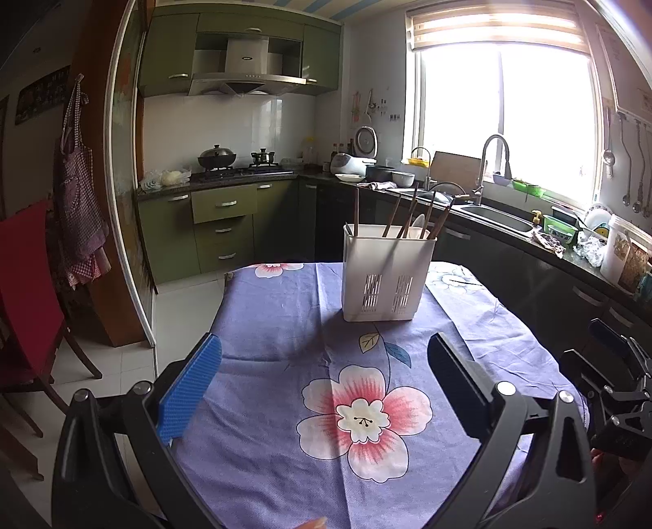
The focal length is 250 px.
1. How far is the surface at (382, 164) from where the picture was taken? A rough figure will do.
179 cm
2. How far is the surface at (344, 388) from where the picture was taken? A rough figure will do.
30 cm
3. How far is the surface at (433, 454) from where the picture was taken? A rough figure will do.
20 cm
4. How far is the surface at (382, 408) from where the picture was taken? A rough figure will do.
27 cm
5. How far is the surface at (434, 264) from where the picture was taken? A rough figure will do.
66 cm
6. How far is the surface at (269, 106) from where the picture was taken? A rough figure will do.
203 cm
